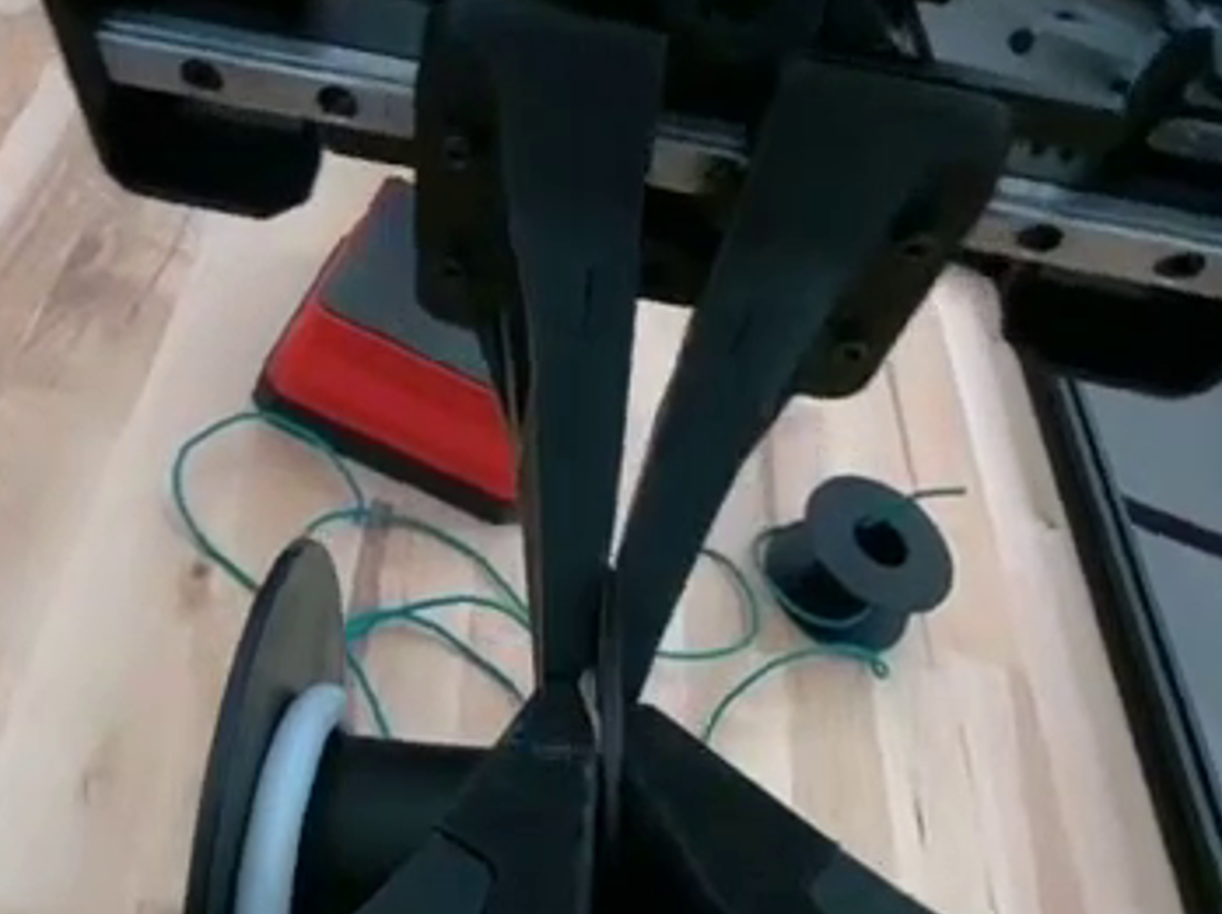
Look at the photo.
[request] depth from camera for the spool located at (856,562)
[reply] 44.8 cm.
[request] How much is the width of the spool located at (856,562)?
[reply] 7.1 cm.
